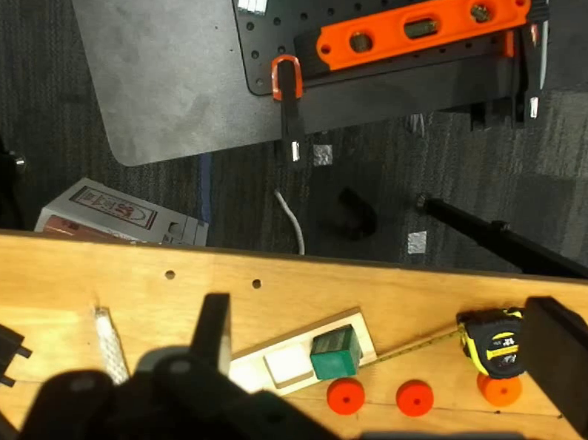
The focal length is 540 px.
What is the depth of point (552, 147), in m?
1.488
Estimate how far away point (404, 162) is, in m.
1.454
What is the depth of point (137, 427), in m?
0.111
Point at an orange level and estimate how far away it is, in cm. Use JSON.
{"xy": [486, 10], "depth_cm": 50.1}
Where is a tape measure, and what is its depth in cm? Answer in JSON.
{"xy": [489, 326], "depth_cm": 49.5}
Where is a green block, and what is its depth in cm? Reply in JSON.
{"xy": [335, 347], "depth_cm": 48.6}
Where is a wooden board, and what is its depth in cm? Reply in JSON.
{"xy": [272, 367], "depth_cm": 52.9}
